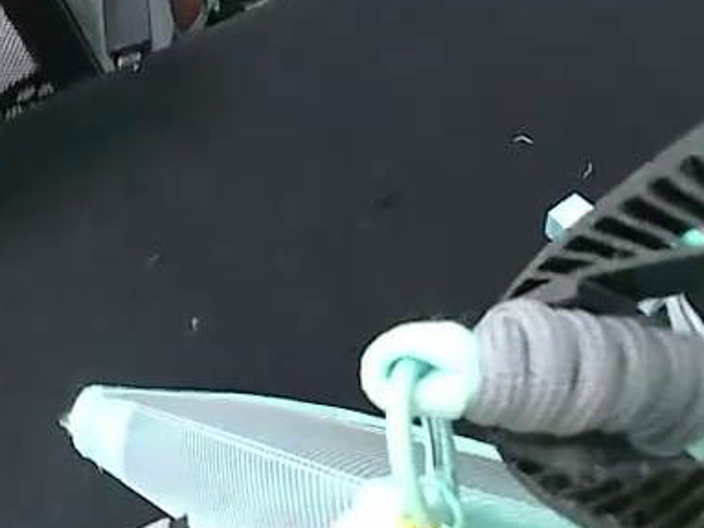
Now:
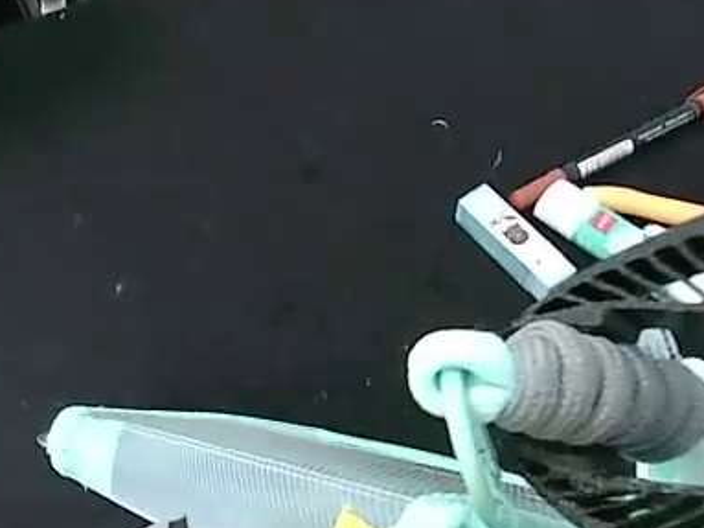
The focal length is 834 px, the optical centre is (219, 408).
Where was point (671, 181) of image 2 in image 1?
out of view
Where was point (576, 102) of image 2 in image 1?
[669, 106]
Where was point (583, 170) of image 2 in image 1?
hidden
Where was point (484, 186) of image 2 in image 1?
[574, 196]
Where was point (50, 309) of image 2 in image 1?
[126, 349]
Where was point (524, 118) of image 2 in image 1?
[614, 127]
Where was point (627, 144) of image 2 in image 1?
out of view
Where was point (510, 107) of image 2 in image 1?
[597, 117]
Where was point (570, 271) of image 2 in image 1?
hidden
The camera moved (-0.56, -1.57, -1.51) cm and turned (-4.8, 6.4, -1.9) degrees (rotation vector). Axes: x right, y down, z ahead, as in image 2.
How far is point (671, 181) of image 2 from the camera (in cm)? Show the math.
Same point in image 1: out of view, so can't triangulate
Depth ≈ 38.9 cm
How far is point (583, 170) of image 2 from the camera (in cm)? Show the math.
Same point in image 1: hidden, so can't triangulate
Depth ≈ 39.2 cm
